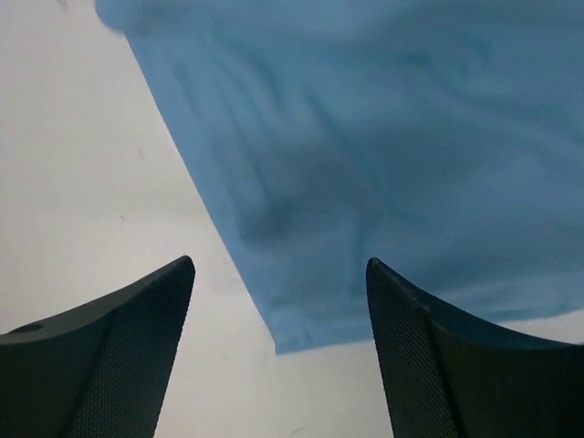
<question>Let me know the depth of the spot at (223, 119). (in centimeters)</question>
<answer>Depth: 18.6 cm.</answer>
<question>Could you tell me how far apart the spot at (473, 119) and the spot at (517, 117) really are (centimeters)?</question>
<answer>Around 1.9 cm.</answer>
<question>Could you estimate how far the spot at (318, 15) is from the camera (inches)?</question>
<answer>It's 6.4 in away.</answer>
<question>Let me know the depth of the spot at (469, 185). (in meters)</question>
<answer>I'd estimate 0.175 m.</answer>
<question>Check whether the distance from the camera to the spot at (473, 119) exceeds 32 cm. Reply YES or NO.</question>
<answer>NO.</answer>
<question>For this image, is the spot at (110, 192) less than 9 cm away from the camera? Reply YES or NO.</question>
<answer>NO.</answer>
